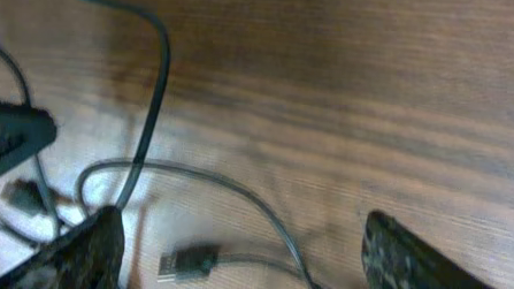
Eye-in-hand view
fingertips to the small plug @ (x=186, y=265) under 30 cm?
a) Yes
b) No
a
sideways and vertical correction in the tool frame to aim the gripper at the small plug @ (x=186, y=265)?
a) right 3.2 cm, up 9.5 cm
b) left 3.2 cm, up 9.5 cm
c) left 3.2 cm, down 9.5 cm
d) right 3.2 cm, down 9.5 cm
c
